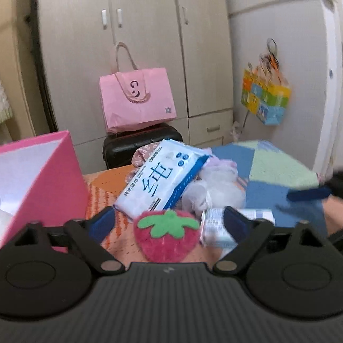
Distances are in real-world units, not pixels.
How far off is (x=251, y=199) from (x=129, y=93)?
2.377 feet

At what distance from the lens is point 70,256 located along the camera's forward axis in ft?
0.19

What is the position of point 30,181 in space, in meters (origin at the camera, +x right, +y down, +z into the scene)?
(-0.225, 0.019, 0.254)

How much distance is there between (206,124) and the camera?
1166mm

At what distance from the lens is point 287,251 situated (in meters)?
0.06

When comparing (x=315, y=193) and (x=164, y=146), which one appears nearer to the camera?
(x=315, y=193)

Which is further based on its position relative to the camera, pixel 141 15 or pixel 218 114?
pixel 218 114

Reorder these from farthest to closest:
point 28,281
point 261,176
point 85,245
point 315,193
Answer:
point 261,176
point 315,193
point 85,245
point 28,281

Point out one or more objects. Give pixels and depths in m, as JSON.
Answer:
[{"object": "big tissue pack", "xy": [162, 179], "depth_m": 0.231}, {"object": "strawberry toy", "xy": [167, 239], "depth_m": 0.171}, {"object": "patchwork desk", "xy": [284, 166], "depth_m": 0.314}]

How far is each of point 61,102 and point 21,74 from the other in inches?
12.74

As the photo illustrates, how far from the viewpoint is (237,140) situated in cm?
116.7

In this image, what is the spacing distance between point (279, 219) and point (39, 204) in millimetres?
255

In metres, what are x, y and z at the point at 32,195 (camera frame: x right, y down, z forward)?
(-0.105, 0.019, 0.122)

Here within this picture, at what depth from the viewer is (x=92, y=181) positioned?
1.057ft

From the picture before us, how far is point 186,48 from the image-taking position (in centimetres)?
89.6

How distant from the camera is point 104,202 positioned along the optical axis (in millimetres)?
276

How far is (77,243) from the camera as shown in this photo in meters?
0.07

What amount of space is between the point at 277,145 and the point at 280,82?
13.06 inches
